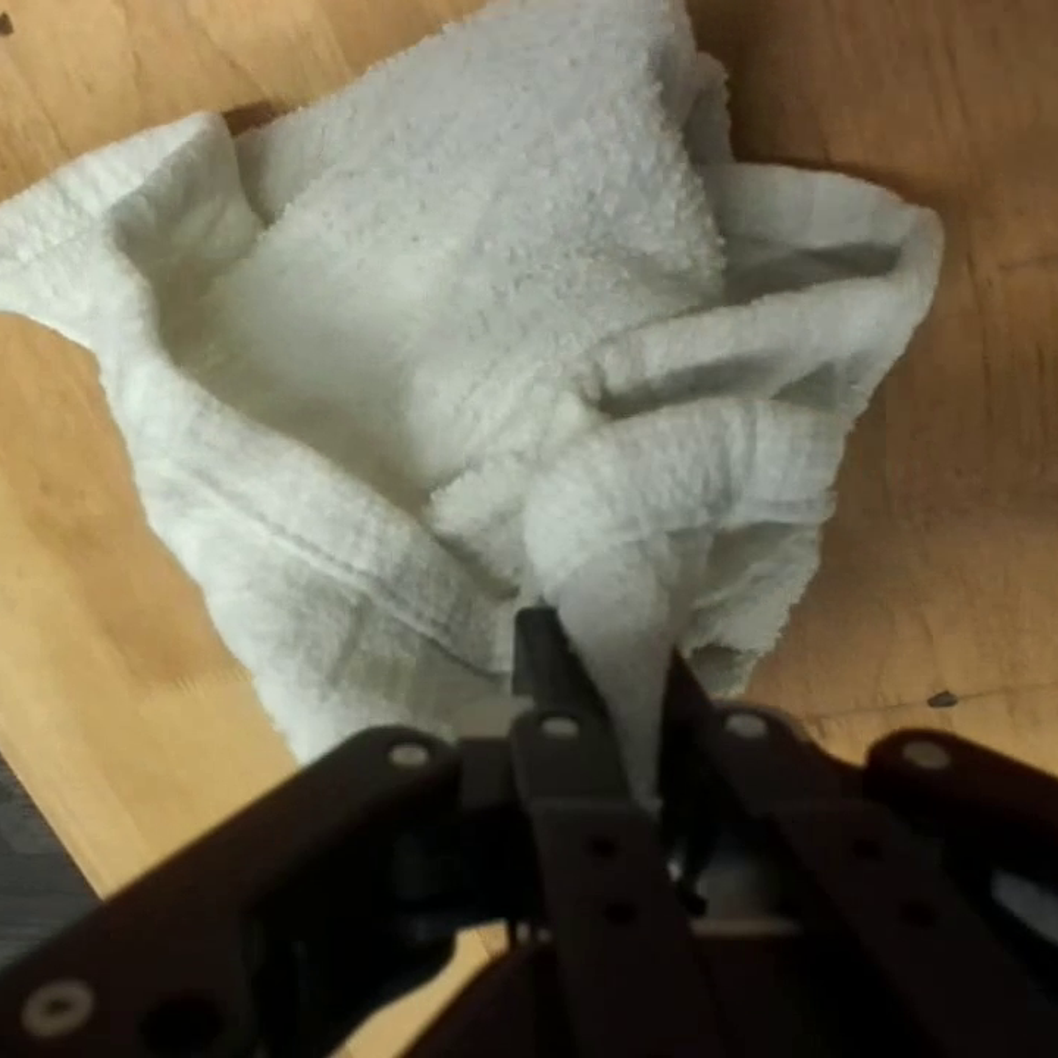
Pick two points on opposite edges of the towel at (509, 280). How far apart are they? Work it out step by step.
True span ≈ 13.2 cm
Edge pixels: (199, 587), (722, 71)
Apparent span = √((722 - 199)² + (587 - 71)²) = 735 px
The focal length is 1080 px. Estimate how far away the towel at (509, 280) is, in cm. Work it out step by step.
Distance = focal length · true span / apparent span = 1080 · 13.2 / 735 = 19.4 cm
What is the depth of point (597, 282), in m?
0.190
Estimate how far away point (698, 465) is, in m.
0.158
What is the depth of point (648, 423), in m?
0.162
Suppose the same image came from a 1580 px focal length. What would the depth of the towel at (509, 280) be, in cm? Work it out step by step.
Distance = focal length · true span / apparent span = 1580 · 13.2 / 735 = 28.4 cm
